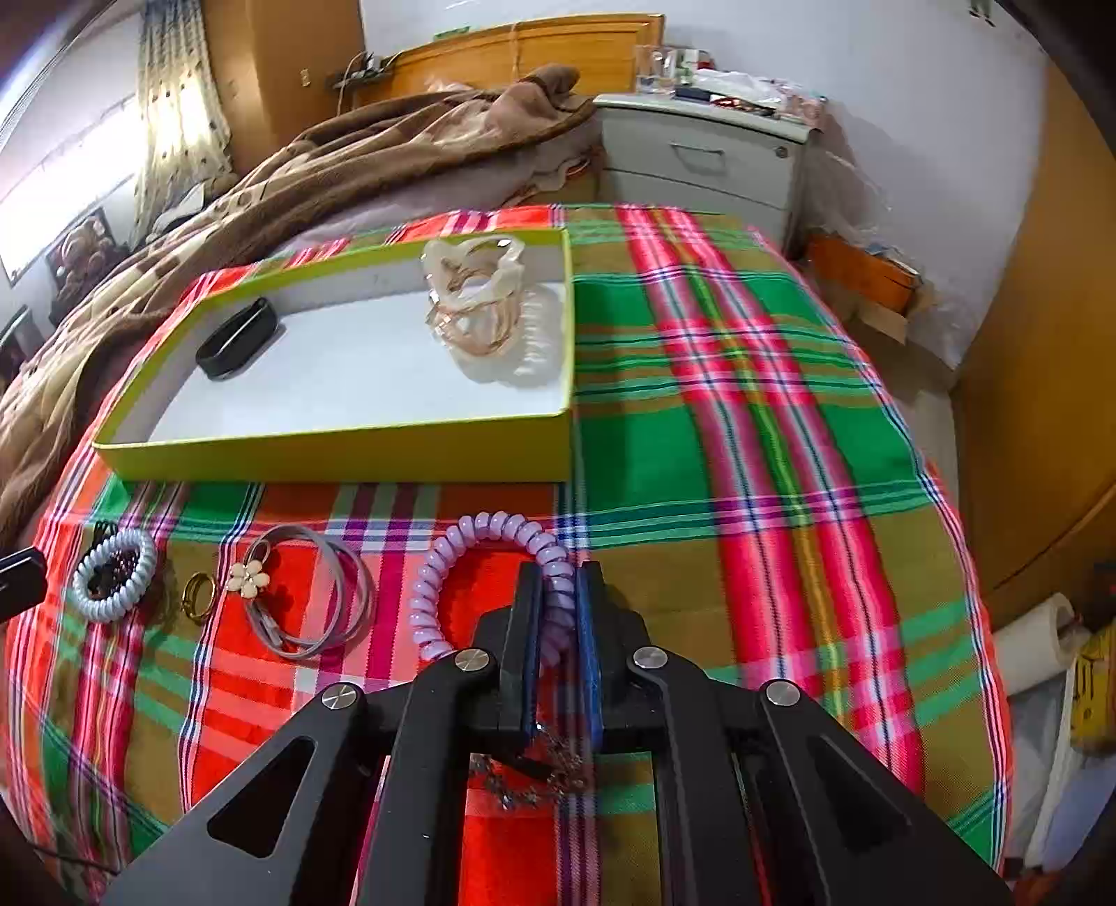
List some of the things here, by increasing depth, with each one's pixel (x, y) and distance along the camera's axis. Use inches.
1. silver chain bracelet: [566, 776]; 3.7 in
2. yellow-green box: [353, 383]; 7.3 in
3. black wristband: [238, 339]; 7.9 in
4. white nightstand: [664, 150]; 24.2 in
5. orange cardboard box: [880, 281]; 27.6 in

